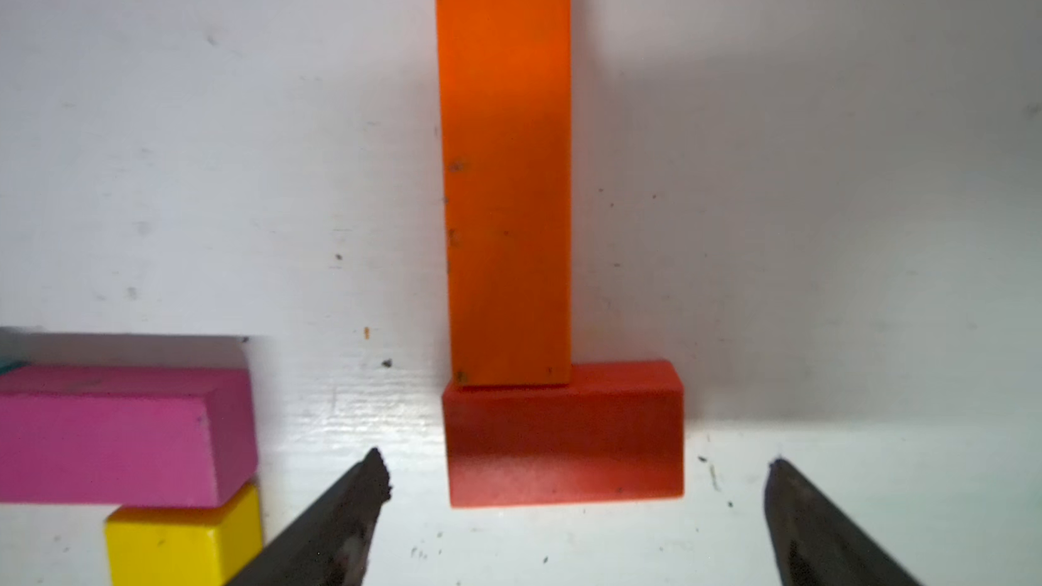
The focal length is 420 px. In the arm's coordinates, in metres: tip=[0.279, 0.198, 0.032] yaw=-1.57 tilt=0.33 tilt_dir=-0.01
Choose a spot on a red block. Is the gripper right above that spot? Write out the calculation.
Red block: pixel (564, 434)
Going straight down, the gripper lands at: (564, 451)
Gap right in the picture ≈ 0.000 m
Gap up in the picture ≈ 0.004 m
Picture right, in the arm's axes = (cos(yaw), sin(yaw)) = (cos(-1.57), sin(-1.57)) = (0.001, -1.000)
Picture up, in the arm's axes = (-sin(yaw), cos(yaw)) = (1.000, 0.001)
Move = gap right * picture right + gap up * picture up = 0.000 * (0.001, -1.000) + 0.004 * (1.000, 0.001) = (0.004, 0.000) m
Target = tip + move = (0.279, 0.198) + (0.004, 0.000) = (0.283, 0.198) m
Distance to move = sqrt(0.004^2 + 0.000^2) = 0.004 m
Lined up (within 0.02 m)? 0.004 < 0.02, so yes
